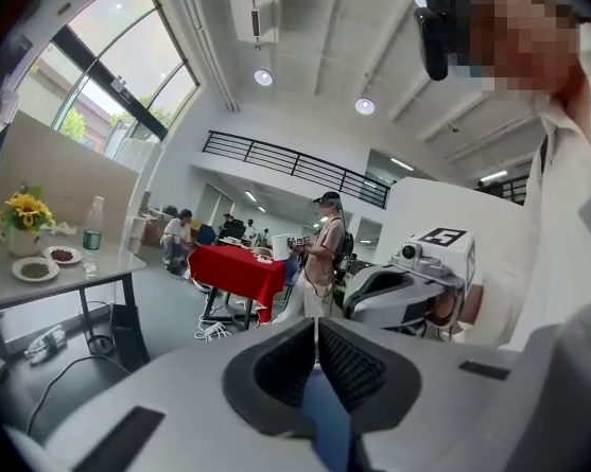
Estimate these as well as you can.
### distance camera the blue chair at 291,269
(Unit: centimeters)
262.4

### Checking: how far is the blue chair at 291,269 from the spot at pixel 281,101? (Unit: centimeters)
548.2

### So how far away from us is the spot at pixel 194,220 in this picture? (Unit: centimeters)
512.3

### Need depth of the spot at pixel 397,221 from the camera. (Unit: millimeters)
3721

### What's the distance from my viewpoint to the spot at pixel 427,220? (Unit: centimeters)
272.0

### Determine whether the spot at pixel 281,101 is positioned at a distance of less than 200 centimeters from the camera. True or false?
False.

